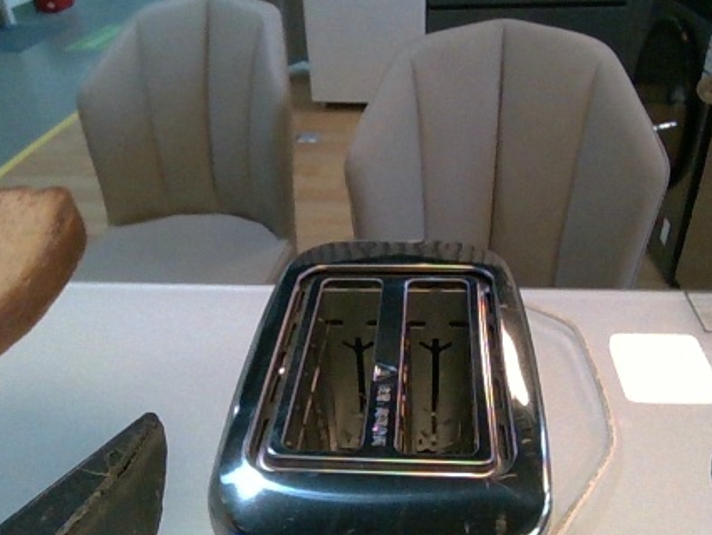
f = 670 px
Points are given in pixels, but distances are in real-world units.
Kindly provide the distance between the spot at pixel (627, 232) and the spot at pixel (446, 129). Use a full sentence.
The straight-line distance between the spot at pixel (627, 232) and the spot at pixel (446, 129) is 13.0 in.
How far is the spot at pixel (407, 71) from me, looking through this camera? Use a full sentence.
The camera sees the spot at pixel (407, 71) at a depth of 42.4 in.
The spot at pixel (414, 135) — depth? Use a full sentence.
The spot at pixel (414, 135) is at a depth of 42.7 in.
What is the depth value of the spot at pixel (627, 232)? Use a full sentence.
In this image, the depth of the spot at pixel (627, 232) is roughly 40.8 in.
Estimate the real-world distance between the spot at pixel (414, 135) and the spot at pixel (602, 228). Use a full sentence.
The direct distance between the spot at pixel (414, 135) and the spot at pixel (602, 228) works out to 13.4 in.
